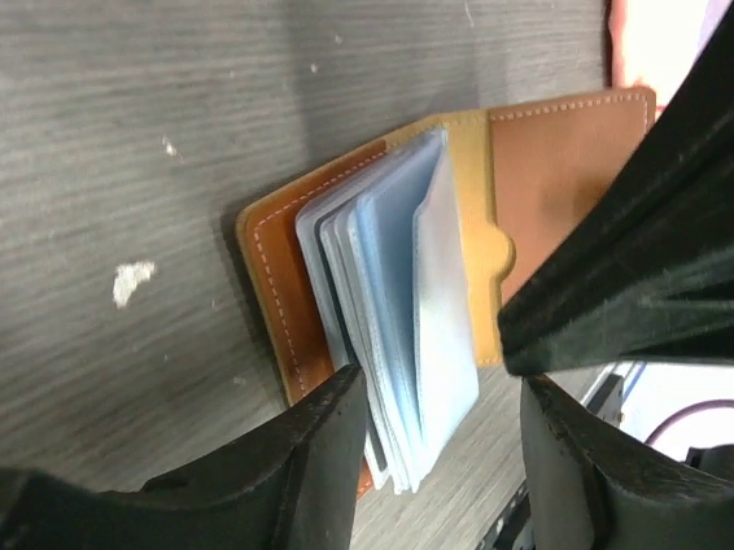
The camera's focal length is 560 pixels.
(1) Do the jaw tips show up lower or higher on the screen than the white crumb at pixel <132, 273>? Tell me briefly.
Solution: In the camera image, the jaw tips appear lower than the white crumb at pixel <132, 273>.
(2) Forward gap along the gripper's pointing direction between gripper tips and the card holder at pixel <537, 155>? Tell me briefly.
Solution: About 7.6 centimetres along the axis.
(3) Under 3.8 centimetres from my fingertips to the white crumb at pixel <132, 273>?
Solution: no
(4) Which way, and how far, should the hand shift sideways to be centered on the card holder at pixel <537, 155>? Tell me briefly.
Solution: 3.1 centimetres to the right, more or less.
